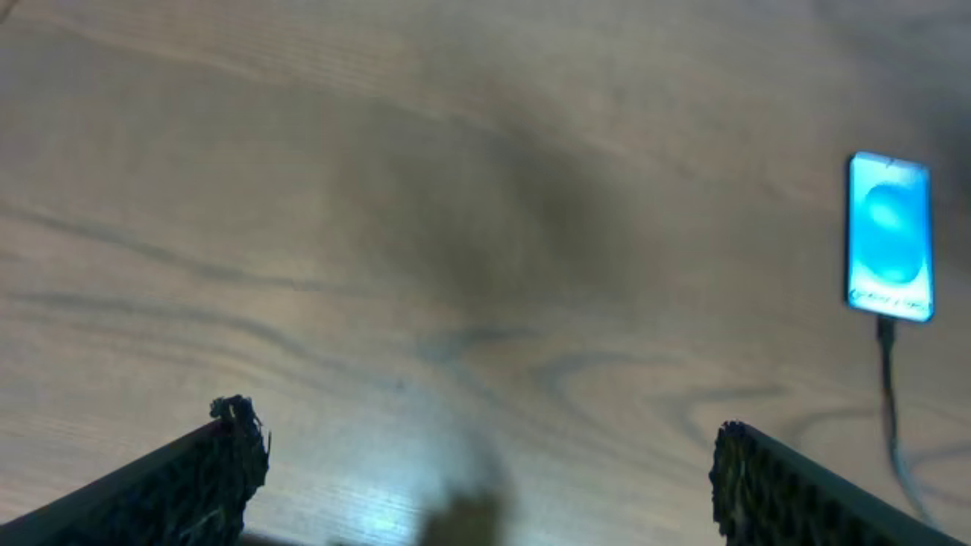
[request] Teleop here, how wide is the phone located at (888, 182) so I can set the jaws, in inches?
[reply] 3.1
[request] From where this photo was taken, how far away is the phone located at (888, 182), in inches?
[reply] 18.4
